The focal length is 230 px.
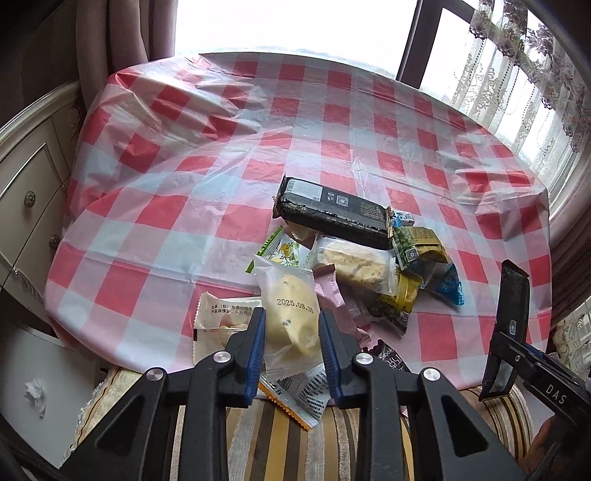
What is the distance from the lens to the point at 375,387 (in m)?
0.062

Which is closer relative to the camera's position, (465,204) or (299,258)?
(299,258)

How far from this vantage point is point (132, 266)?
201mm

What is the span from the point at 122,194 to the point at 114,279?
0.137m

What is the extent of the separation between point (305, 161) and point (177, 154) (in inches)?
8.63

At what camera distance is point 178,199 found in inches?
10.41

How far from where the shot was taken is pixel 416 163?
39.7 cm

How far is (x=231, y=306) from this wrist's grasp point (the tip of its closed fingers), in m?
0.069

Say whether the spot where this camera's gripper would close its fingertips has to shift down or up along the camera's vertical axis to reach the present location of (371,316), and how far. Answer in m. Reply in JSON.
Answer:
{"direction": "down", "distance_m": 0.021}

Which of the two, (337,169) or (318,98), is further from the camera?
(318,98)

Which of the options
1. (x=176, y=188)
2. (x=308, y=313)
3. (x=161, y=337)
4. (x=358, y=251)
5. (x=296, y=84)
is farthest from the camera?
(x=296, y=84)

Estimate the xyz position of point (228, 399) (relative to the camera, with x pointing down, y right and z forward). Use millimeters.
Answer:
(48, -21, 64)

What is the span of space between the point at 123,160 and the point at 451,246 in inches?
20.58

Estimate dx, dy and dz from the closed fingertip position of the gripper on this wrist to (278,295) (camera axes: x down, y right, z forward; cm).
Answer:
(-1.3, -0.7, -0.4)

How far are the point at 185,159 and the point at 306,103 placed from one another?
0.928 ft

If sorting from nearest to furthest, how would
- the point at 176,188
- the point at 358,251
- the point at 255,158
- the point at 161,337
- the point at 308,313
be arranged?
1. the point at 308,313
2. the point at 161,337
3. the point at 358,251
4. the point at 176,188
5. the point at 255,158

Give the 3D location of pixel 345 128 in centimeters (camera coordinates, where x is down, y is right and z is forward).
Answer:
(-26.4, 11.1, 41.0)

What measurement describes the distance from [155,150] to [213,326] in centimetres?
31.0

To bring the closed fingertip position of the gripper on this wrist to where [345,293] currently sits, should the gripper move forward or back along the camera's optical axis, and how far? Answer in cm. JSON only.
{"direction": "forward", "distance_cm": 6.7}

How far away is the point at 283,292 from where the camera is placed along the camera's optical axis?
0.128 metres

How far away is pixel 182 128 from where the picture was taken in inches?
12.69

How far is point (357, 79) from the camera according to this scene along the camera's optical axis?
0.409 m

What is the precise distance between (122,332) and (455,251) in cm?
43.0

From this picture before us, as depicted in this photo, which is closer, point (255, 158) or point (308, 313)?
point (308, 313)

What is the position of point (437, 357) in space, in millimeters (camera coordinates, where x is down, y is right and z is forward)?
(104, 150, 182)

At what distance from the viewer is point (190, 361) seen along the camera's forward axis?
16.0cm

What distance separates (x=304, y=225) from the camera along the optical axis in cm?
22.6
